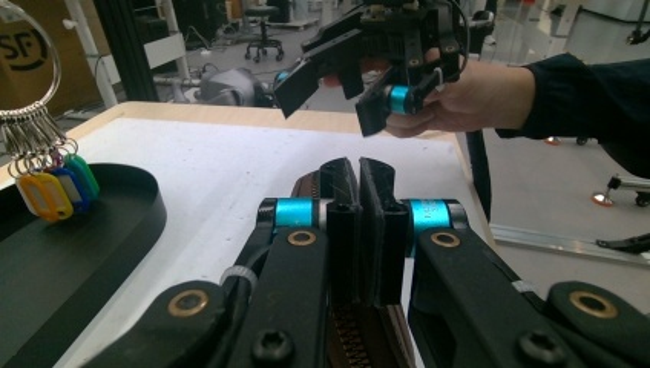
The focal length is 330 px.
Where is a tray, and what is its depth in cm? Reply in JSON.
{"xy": [115, 230], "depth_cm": 29.8}
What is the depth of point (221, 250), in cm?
27.9
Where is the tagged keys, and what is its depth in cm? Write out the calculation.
Position in the image: (54, 187)
Opposite edges: (17, 110), (73, 214)
Span in pixels = sqrt((73 - 17)^2 + (214 - 110)^2) = 118 px
Physical span ≈ 9.4 cm
Depth = focal length * physical span / span in pixels = 330 * 9.4 / 118 = 26.3 cm
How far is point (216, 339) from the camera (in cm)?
5.4
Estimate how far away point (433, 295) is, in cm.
6.8
